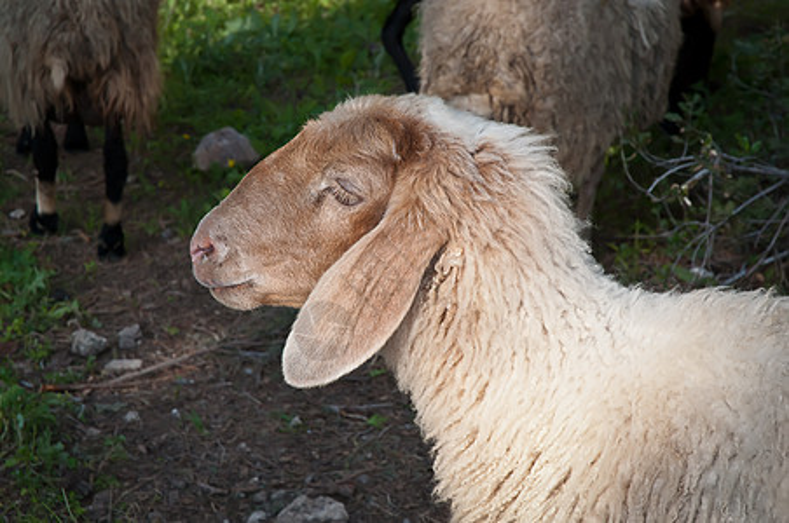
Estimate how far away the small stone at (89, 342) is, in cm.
447.3
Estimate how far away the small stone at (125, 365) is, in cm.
439.1
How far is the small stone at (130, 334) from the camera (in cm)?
459.8
